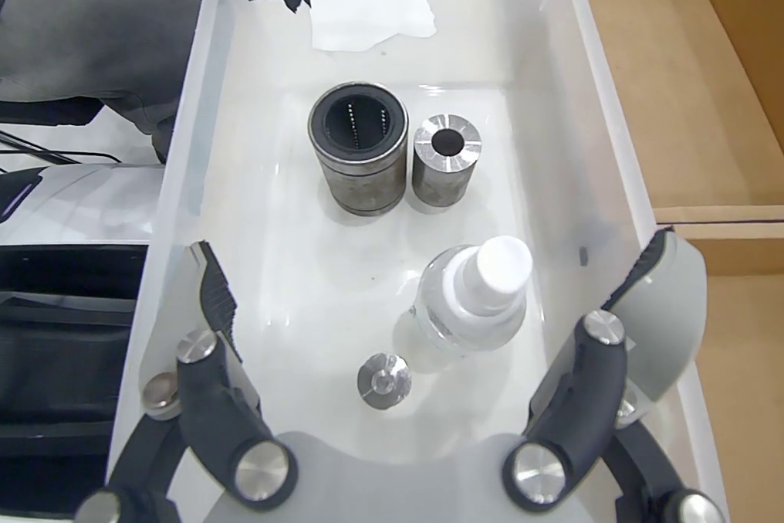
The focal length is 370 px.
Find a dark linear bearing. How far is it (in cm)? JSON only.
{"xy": [358, 157], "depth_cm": 18.2}
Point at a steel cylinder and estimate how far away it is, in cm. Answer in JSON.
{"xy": [445, 160], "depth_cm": 20.4}
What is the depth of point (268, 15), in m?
0.221
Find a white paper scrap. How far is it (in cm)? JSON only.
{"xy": [371, 11], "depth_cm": 22.3}
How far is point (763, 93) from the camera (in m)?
0.282
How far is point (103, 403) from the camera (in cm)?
46.5
